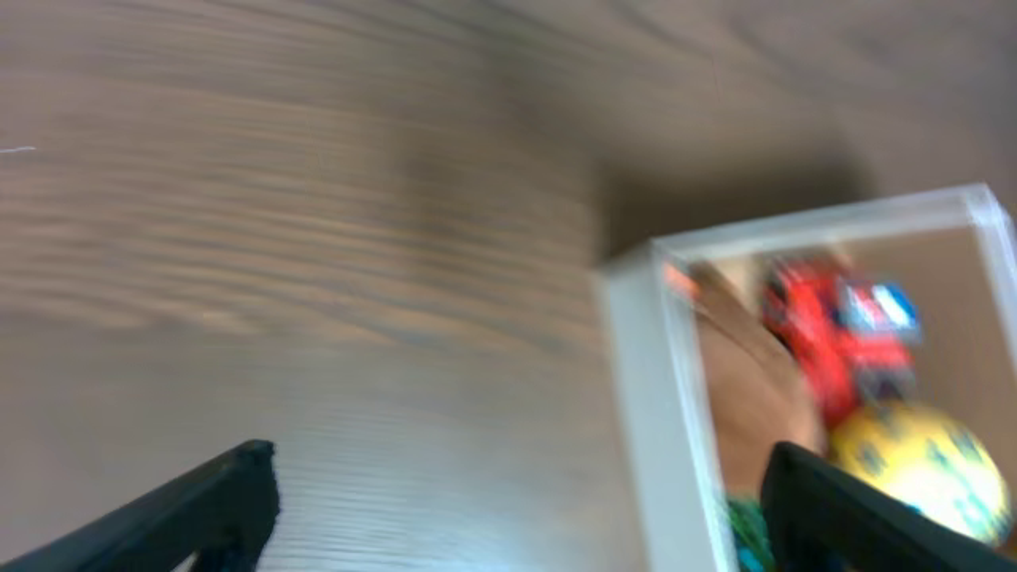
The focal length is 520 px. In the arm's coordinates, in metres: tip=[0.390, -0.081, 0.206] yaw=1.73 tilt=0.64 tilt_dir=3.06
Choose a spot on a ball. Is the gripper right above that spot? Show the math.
Ball: pixel (916, 455)
Going straight down, the gripper lands at: (449, 400)
Error right in the picture ≈ 0.215 m
Error up in the picture ≈ -0.021 m
Picture right, in the arm's axes = (cos(yaw), sin(yaw)) = (cos(1.73), sin(1.73)) = (-0.159, 0.987)
Picture up, in the arm's axes = (-sin(yaw), cos(yaw)) = (-0.987, -0.159)
Move = error right × picture right + error up × picture up = 0.215 × (-0.159, 0.987) + (-0.021) × (-0.987, -0.159) = (-0.013, 0.216) m
Goal = tip + move = (0.390, -0.081) + (-0.013, 0.216) = (0.377, 0.135) m
Length of the move = √((-0.013)² + 0.216²) = 0.216 m
Lined up (within 0.02 m)? 0.216 ≥ 0.02, so no
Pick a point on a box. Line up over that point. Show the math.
Box: pixel (955, 237)
Going straight down, the gripper lands at: (449, 400)
Error right in the picture ≈ 0.263 m
Error up in the picture ≈ 0.089 m
Picture right, in the arm's axes = (cos(yaw), sin(yaw)) = (cos(1.73), sin(1.73)) = (-0.159, 0.987)
Picture up, in the arm's axes = (-sin(yaw), cos(yaw)) = (-0.987, -0.159)
Move = error right × picture right + error up × picture up = 0.263 × (-0.159, 0.987) + 0.089 × (-0.987, -0.159) = (-0.130, 0.245) m
Goal = tip + move = (0.390, -0.081) + (-0.130, 0.245) = (0.260, 0.164) m
Length of the move = √((-0.130)² + 0.245²) = 0.277 m
Lined up already (within 0.02 m)? 0.277 ≥ 0.02, so no
